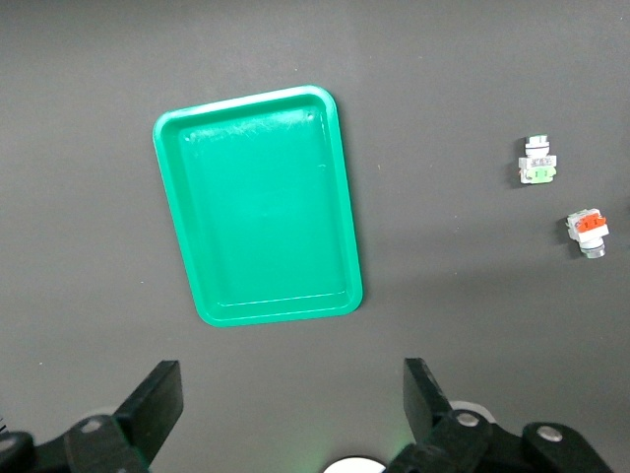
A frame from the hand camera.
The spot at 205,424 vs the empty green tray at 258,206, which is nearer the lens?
the empty green tray at 258,206

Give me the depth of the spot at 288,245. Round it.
59 cm

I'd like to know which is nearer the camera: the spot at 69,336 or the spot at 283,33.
the spot at 283,33

